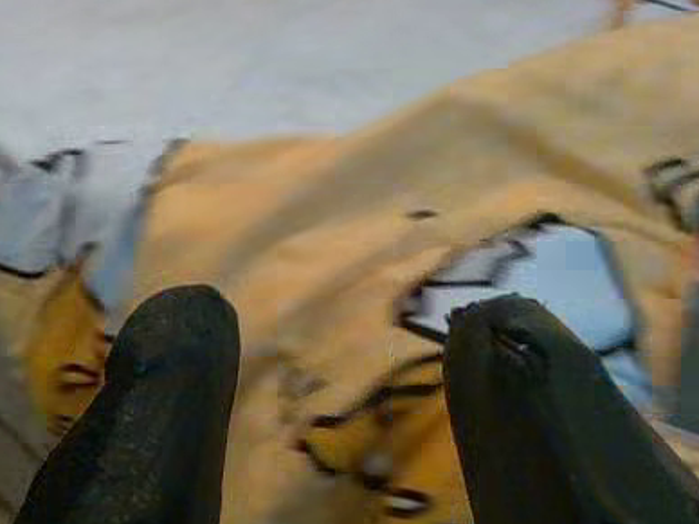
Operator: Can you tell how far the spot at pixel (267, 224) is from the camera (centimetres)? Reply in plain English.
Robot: Roughly 41.0 cm from the viewpoint.
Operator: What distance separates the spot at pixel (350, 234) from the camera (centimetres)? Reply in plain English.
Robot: Approximately 40.3 cm.
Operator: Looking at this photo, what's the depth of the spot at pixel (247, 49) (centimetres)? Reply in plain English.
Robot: 74.9 cm, roughly.
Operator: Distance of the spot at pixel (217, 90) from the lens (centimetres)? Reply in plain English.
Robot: About 66.9 cm from the camera.
